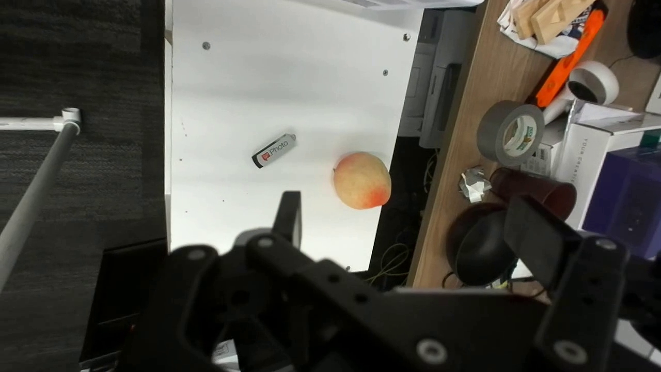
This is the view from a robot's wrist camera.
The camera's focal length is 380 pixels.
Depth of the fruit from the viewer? The range from the camera to the fruit is 46.7 centimeters.
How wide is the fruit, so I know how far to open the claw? The real width of the fruit is roughly 7.3 centimeters.
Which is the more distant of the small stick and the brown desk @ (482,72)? Of the two, the small stick and the brown desk, the farther is the brown desk.
